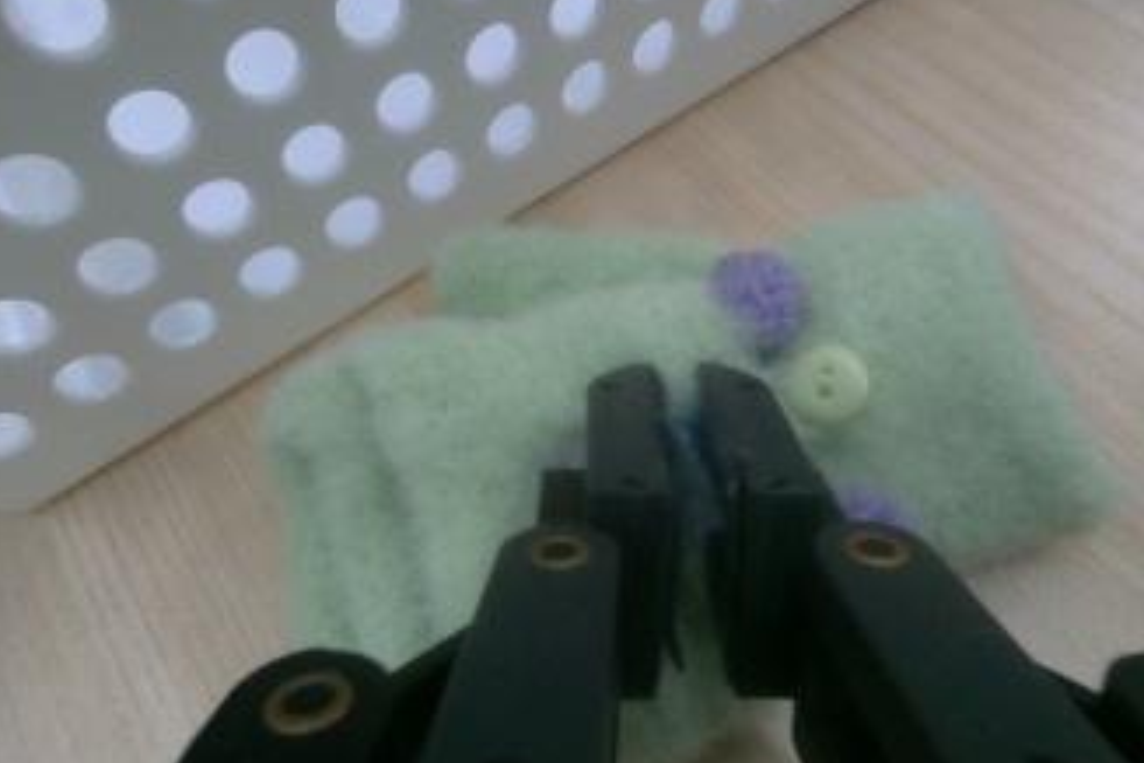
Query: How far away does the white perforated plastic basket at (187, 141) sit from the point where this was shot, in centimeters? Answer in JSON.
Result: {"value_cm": 9.4}
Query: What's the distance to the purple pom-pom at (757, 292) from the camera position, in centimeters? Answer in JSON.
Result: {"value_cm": 9.8}
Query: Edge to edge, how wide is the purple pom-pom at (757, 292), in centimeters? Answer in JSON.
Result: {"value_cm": 1.4}
